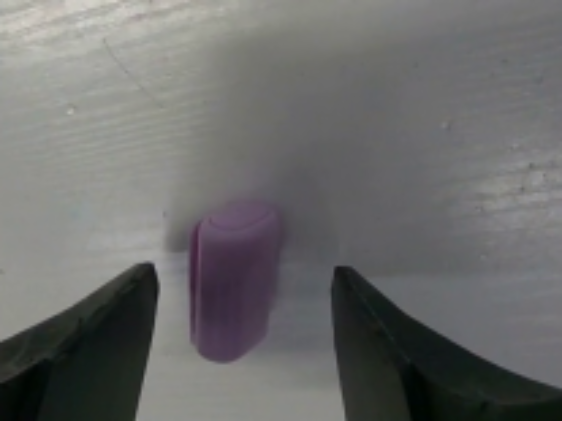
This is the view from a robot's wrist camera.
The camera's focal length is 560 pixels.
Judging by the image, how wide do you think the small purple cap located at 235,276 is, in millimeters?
About 24 millimetres, judging by the image.

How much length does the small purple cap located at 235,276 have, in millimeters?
That's around 46 millimetres.

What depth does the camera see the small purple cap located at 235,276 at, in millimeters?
Around 145 millimetres.

